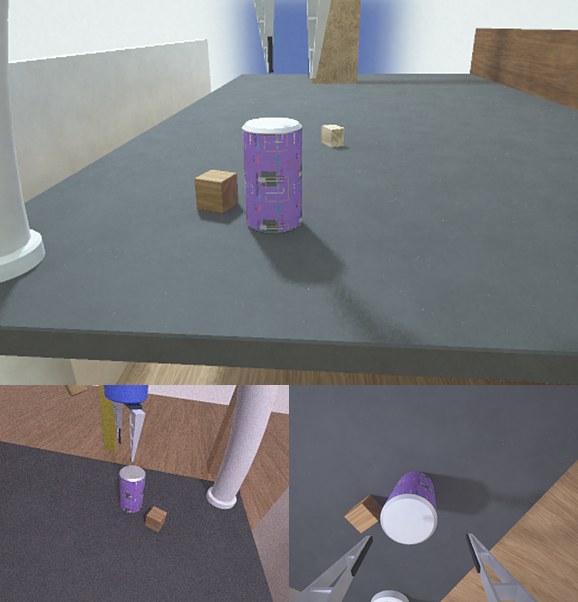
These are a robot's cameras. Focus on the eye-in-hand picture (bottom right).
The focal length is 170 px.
Query: What's the distance from my viewpoint to the block near column 364, row 514? [cm] Just the number.
Result: 27.7
Query: Quick sanity check: is the can near column 410, row 510 closer than 3 centimetres to the end effector tips?
Result: No
Query: Is the gripper to the left of the block near column 364, row 514 in the image?
Result: No
